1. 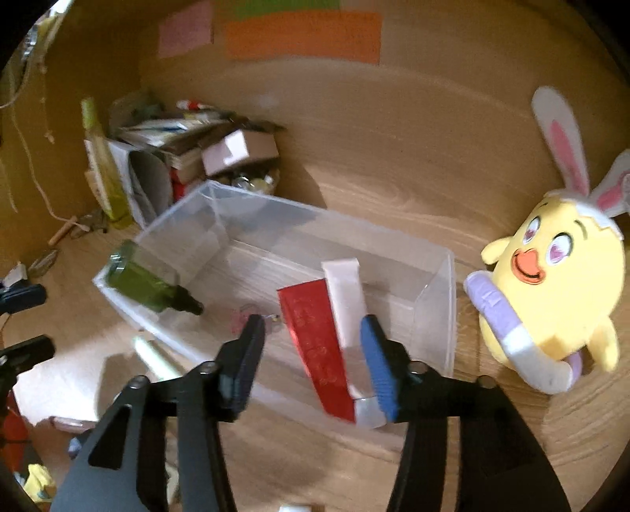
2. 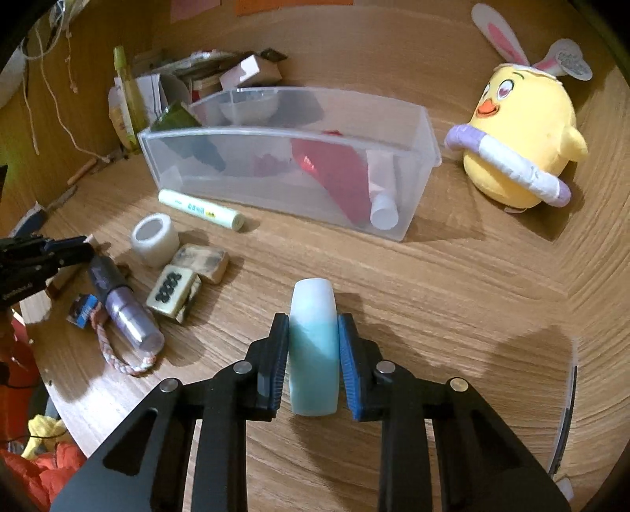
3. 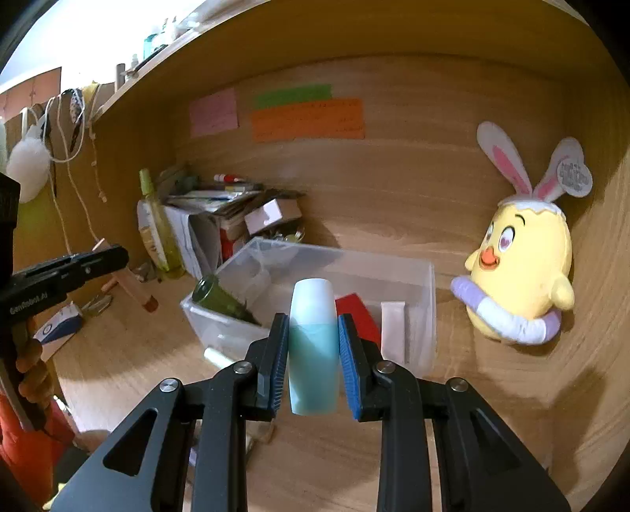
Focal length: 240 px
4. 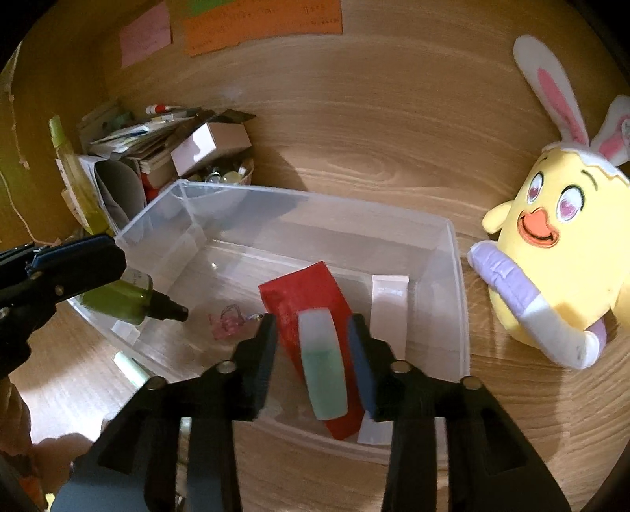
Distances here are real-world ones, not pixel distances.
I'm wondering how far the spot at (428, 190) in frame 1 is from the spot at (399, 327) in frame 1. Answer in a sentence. distance from the spot at (399, 327) in frame 1 to the spot at (428, 190) in frame 1 is roughly 159 millimetres
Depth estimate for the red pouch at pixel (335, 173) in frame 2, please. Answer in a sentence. From where the picture was taken, the red pouch at pixel (335, 173) in frame 2 is about 150 millimetres away.
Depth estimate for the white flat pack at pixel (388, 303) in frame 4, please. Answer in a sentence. Relative to the camera, the white flat pack at pixel (388, 303) in frame 4 sits at a depth of 188 millimetres.
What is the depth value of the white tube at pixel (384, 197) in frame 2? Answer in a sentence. The white tube at pixel (384, 197) in frame 2 has a depth from the camera of 152 millimetres.
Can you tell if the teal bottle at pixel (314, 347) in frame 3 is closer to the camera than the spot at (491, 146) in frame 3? Yes.
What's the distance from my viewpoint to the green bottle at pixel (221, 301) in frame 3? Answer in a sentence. The distance from the camera to the green bottle at pixel (221, 301) in frame 3 comes out to 242 millimetres.
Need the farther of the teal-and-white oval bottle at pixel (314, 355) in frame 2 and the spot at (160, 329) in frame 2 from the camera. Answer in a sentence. Given the teal-and-white oval bottle at pixel (314, 355) in frame 2 and the spot at (160, 329) in frame 2, the farther one from the lens is the spot at (160, 329) in frame 2.
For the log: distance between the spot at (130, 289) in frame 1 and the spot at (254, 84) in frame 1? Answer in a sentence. The spot at (130, 289) in frame 1 and the spot at (254, 84) in frame 1 sit about 282 millimetres from each other.
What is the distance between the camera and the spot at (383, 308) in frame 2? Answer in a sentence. The spot at (383, 308) in frame 2 lies at roughly 142 millimetres from the camera.
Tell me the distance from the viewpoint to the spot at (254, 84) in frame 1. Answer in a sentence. The camera is separated from the spot at (254, 84) in frame 1 by 250 millimetres.
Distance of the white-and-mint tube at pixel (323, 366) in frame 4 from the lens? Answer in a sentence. The distance from the camera to the white-and-mint tube at pixel (323, 366) in frame 4 comes out to 127 millimetres.
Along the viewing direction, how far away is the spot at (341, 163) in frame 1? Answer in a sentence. Looking through the camera, the spot at (341, 163) in frame 1 is about 281 millimetres away.
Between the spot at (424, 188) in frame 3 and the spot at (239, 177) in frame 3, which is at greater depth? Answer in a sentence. Given the spot at (424, 188) in frame 3 and the spot at (239, 177) in frame 3, the farther one from the lens is the spot at (239, 177) in frame 3.
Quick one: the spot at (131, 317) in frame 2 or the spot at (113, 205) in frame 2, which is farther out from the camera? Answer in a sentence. Between the spot at (113, 205) in frame 2 and the spot at (131, 317) in frame 2, the object deeper in the scene is the spot at (113, 205) in frame 2.
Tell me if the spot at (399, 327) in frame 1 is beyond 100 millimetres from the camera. Yes.
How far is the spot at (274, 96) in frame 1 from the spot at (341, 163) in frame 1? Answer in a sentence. The segment joining the spot at (274, 96) in frame 1 and the spot at (341, 163) in frame 1 has a length of 125 millimetres.
